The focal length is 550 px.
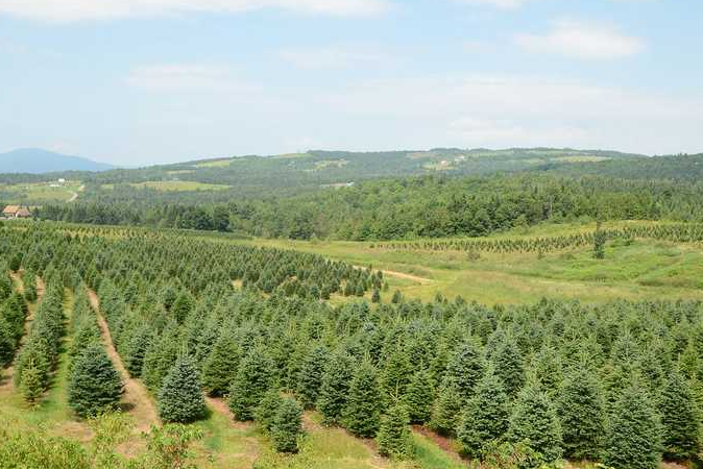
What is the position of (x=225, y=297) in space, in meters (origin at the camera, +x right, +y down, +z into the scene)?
(-14.16, 7.17, 62.62)

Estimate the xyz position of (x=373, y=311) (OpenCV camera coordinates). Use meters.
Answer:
(2.56, 8.65, 61.89)

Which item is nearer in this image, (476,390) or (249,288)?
(476,390)

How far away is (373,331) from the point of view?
48.9 metres

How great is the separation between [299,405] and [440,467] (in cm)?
956

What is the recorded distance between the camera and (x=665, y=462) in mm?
35016

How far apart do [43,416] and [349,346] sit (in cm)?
2212

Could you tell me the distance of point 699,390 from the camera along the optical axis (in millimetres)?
37564

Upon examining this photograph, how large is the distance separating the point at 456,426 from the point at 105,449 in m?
24.3

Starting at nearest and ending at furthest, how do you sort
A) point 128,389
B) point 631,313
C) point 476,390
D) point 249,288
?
1. point 476,390
2. point 128,389
3. point 631,313
4. point 249,288

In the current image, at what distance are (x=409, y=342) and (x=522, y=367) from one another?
9324mm

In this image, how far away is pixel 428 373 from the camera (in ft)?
135

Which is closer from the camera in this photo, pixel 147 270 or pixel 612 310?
pixel 612 310

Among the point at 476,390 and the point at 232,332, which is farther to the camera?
the point at 232,332

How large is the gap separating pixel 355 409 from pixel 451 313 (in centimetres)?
2488

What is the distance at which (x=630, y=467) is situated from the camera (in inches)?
1205

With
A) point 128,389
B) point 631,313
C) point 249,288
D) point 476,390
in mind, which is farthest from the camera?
point 249,288

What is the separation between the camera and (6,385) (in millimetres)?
43093

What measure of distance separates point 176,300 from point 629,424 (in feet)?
150

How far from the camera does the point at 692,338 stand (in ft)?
153

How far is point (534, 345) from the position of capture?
4749cm

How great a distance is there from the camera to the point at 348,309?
193ft

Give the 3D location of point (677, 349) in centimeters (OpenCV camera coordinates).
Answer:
(2748, 974, 4576)
